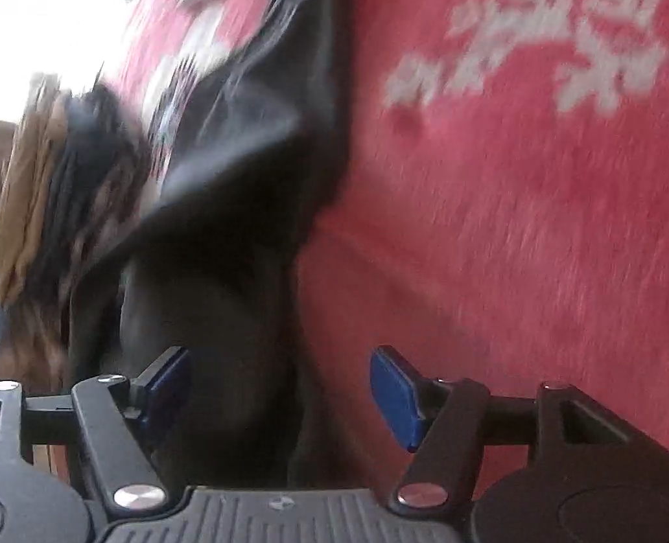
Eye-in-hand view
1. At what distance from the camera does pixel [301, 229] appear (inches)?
About 9.5 inches.
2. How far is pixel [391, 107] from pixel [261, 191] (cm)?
About 7.6 centimetres.
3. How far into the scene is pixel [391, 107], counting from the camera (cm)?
About 21.5 centimetres.
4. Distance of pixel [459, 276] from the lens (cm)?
About 17.4 centimetres.
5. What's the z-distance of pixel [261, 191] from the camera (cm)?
About 23.8 centimetres.
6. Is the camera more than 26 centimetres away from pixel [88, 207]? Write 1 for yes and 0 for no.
1
